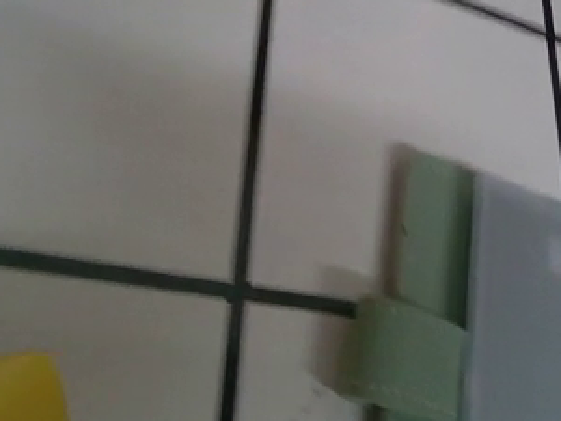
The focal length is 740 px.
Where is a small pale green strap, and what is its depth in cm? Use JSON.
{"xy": [401, 367], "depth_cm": 15.7}
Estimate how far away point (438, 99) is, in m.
0.21
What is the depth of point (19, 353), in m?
0.13
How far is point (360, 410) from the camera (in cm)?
16.0
